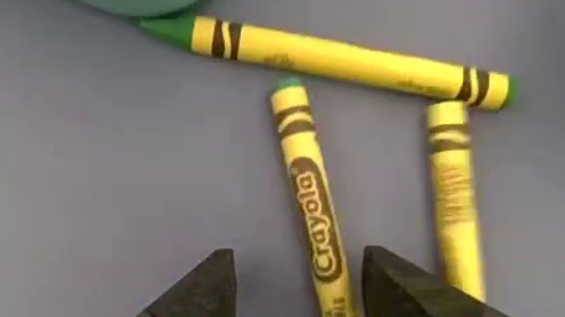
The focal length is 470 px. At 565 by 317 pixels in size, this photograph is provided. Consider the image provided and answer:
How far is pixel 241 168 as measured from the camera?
0.118 metres

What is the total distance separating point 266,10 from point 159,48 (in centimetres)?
2.9

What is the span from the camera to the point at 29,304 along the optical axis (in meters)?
0.106

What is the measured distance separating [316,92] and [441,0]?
43 millimetres

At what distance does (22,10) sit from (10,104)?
25 millimetres

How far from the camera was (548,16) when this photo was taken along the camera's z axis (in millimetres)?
134

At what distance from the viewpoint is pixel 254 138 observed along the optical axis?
120 millimetres

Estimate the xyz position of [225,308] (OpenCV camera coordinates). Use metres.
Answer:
(-0.010, 0.027, 0.083)

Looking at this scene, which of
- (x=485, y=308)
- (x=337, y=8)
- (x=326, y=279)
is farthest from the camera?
(x=337, y=8)

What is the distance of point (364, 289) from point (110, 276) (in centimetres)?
5.9

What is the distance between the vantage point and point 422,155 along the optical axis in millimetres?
122

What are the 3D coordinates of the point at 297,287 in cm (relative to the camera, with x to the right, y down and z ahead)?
(0.3, 3.1, 11.3)

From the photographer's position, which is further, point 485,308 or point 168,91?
point 168,91

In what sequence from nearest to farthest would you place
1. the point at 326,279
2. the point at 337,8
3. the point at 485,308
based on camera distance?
the point at 485,308
the point at 326,279
the point at 337,8

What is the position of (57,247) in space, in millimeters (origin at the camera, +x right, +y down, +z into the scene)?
(-54, 21, 110)

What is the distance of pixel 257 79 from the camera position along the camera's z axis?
0.123 m

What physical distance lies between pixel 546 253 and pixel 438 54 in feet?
0.186

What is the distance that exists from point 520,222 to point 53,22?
0.129 metres

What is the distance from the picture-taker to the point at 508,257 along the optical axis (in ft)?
0.389

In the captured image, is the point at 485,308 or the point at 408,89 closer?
the point at 485,308

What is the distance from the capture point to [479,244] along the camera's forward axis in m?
0.119

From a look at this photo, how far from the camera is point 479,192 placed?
0.399 feet
